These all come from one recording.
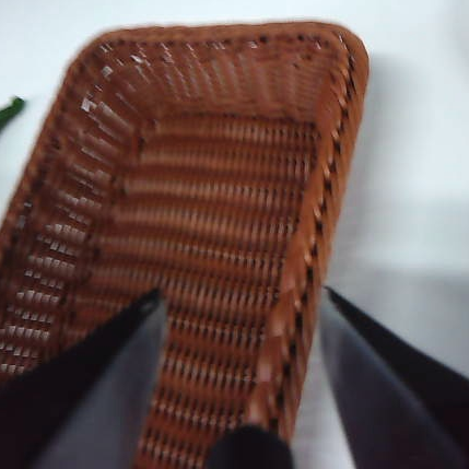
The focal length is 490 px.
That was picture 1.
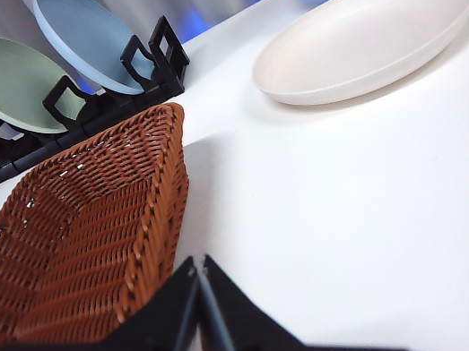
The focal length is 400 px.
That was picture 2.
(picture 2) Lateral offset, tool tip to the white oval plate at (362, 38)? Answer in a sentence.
I'd say 16.3 cm right.
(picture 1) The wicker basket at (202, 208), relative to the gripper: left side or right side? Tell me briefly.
left
